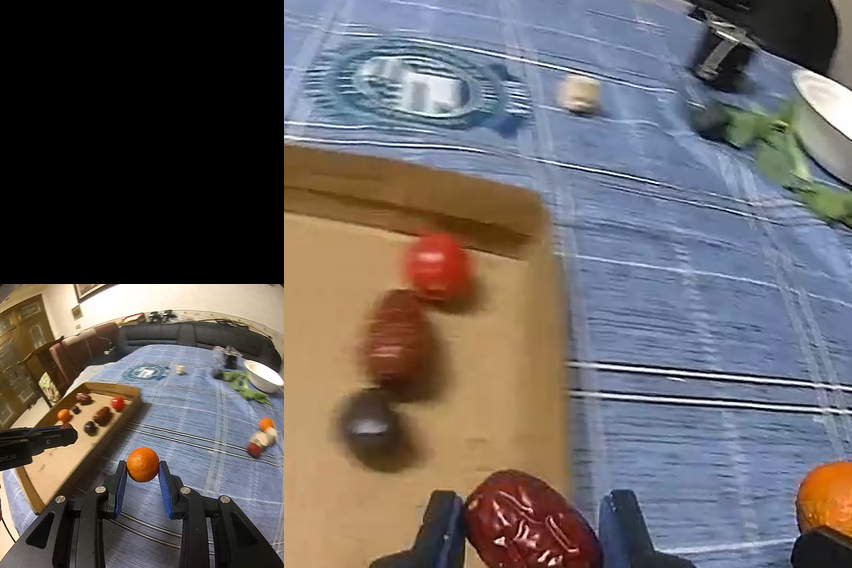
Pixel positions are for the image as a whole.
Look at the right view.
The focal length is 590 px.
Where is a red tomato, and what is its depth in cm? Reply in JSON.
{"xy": [438, 266], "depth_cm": 23.3}
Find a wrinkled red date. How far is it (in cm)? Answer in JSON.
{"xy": [532, 551], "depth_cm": 10.6}
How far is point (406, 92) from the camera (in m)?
0.35
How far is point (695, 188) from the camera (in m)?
0.37
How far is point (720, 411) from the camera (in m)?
0.26
